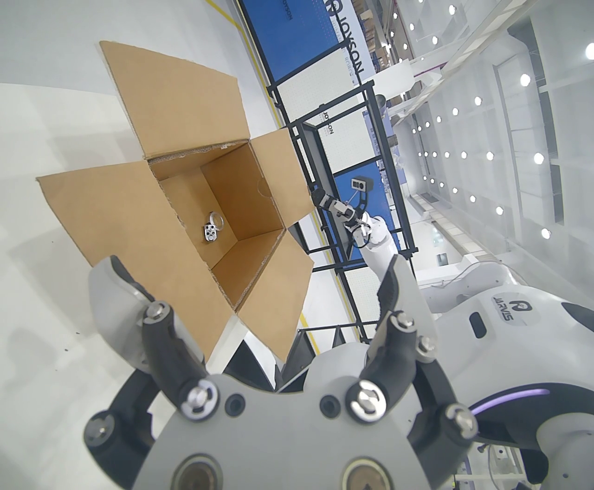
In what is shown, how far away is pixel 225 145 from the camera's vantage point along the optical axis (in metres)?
0.405

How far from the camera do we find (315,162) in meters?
1.141

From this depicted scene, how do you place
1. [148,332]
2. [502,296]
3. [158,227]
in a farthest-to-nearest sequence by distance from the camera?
[502,296] → [158,227] → [148,332]

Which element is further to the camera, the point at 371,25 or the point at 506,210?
the point at 506,210

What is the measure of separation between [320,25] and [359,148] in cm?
152.9

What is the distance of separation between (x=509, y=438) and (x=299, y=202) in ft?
2.045

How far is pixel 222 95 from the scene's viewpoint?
1.265 ft

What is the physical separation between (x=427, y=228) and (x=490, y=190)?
4.676ft

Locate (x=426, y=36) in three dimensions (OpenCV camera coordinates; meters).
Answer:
(2.689, -4.004, 3.820)

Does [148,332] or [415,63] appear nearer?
[148,332]

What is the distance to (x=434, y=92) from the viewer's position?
4.450 meters

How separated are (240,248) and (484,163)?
224.56 inches

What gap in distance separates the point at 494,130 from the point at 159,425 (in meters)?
5.772

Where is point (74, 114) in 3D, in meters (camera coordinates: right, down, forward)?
(-0.330, -0.213, 0.323)

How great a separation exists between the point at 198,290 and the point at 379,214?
10.513 ft

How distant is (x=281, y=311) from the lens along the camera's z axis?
1.351 ft

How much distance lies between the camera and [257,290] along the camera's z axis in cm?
38.1

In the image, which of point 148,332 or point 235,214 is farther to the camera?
point 235,214

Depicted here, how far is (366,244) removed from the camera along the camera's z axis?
726mm

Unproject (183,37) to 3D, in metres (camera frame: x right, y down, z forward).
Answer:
(-0.797, -1.681, 1.647)

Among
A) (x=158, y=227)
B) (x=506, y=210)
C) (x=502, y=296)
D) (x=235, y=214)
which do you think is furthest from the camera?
(x=506, y=210)

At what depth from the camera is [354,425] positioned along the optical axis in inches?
2.14

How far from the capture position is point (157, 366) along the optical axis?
0.068m
